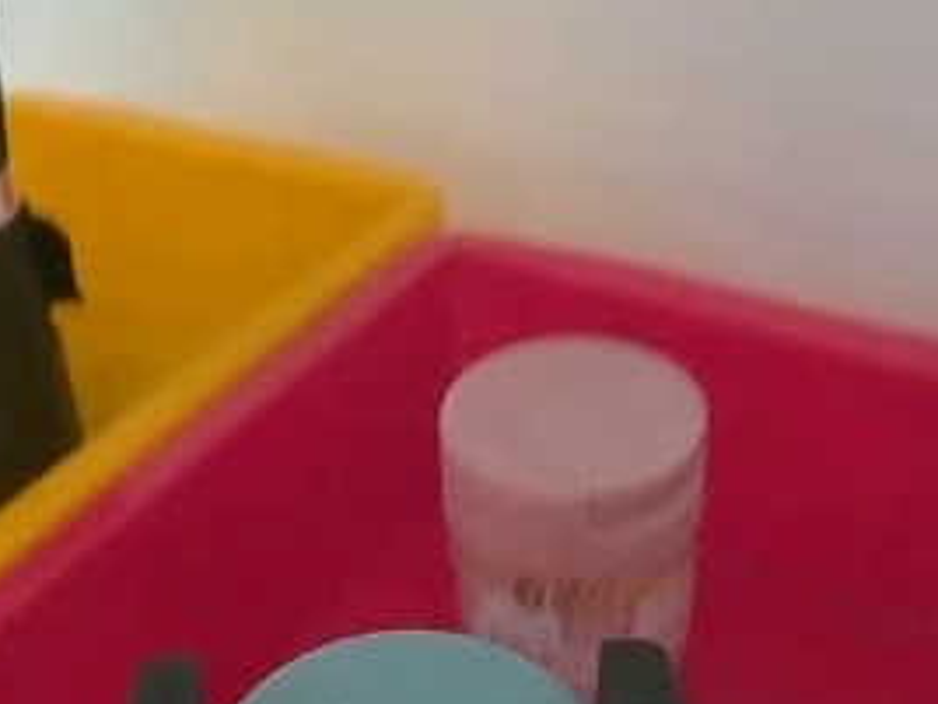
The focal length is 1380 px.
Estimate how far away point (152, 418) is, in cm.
28.4
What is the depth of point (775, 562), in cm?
32.1
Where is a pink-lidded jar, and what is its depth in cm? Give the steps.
Location: (572, 429)
Edges: (449, 520), (698, 520)
Apparent size = 698 - 449 = 249 px
Real size: about 4.5 cm
Distance from the camera = focal length * real size / apparent size = 1380 * 4.5 / 249 = 24.9 cm
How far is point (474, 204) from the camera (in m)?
0.423
